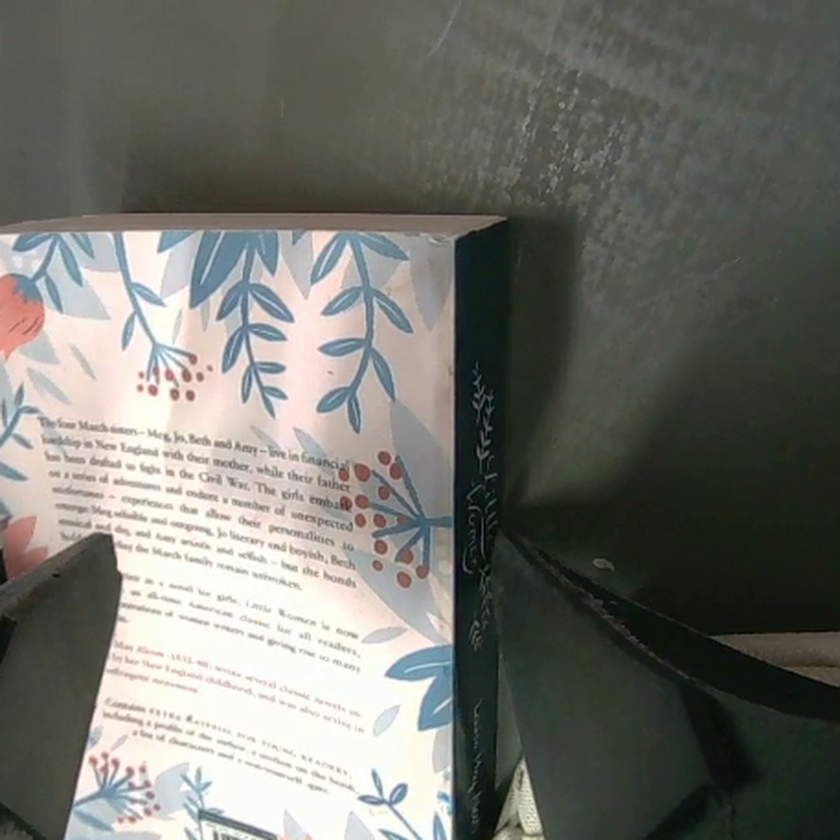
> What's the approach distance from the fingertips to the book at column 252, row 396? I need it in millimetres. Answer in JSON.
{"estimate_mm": 22}
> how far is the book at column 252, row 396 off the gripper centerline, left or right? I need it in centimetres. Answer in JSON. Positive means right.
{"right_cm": -1.1}
